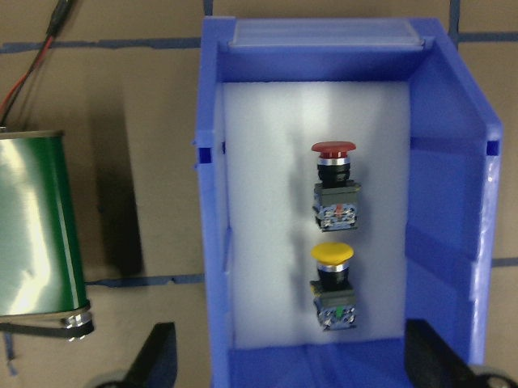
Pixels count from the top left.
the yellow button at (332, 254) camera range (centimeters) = 34
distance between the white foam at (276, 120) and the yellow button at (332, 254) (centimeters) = 13
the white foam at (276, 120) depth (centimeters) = 34
